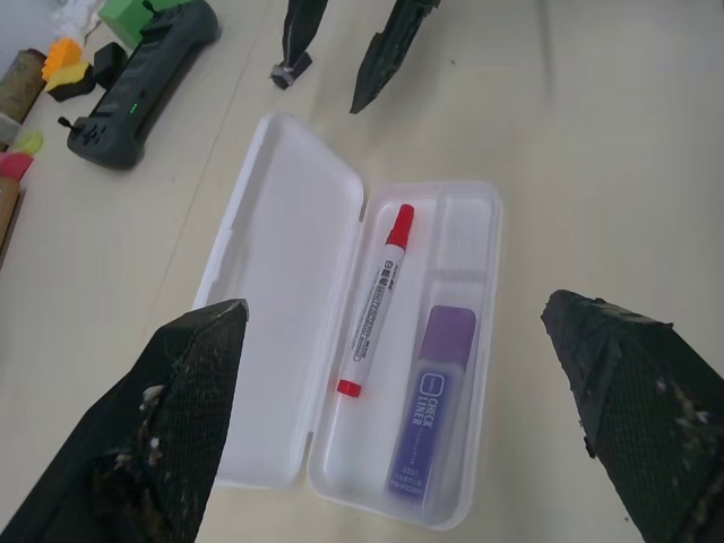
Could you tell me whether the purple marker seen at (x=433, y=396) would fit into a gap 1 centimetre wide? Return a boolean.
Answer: false
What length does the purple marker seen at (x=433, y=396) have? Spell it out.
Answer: eleven centimetres
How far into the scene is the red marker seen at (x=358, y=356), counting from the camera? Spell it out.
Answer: twenty-seven centimetres
